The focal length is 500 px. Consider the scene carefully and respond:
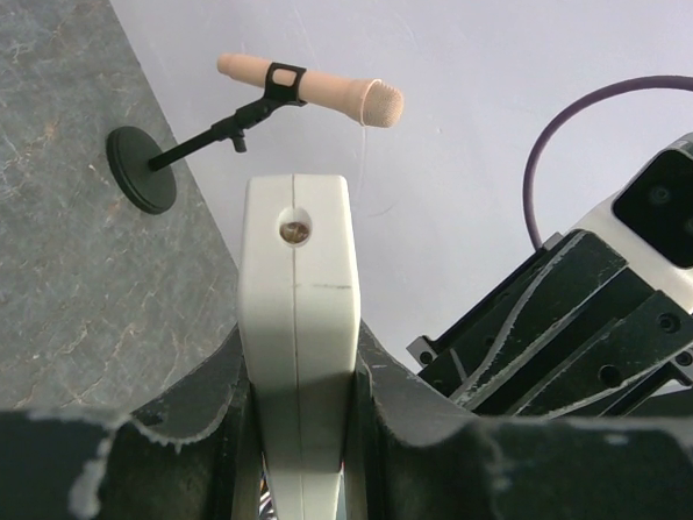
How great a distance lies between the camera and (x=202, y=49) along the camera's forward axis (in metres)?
0.76

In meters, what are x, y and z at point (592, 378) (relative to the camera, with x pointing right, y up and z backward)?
(0.088, -0.043, -0.186)

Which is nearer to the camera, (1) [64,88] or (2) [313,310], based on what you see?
(2) [313,310]

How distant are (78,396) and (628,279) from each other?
0.41 m

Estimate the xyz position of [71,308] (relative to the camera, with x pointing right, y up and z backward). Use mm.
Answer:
(-247, -44, -432)

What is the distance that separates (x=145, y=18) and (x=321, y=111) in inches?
12.22

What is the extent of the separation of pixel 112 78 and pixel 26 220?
295 millimetres

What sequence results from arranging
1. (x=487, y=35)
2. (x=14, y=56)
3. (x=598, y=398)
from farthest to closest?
(x=487, y=35)
(x=14, y=56)
(x=598, y=398)

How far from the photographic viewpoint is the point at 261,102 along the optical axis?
22.33 inches

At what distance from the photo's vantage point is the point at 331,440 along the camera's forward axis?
0.11m

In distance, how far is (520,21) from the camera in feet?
2.34

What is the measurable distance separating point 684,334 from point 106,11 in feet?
2.52

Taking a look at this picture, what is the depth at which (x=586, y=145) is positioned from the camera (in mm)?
756

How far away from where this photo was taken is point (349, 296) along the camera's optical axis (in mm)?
81

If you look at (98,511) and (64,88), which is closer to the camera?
(98,511)

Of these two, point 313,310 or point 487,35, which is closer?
point 313,310

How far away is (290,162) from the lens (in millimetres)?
802

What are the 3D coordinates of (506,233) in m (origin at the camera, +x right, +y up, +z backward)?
(0.249, 0.042, -0.803)

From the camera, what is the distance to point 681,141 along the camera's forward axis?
21.0 centimetres

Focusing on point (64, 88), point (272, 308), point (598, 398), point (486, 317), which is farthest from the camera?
point (64, 88)

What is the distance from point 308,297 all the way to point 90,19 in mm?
715

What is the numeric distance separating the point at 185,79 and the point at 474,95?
44.8 cm

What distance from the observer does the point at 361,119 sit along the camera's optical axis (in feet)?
1.74
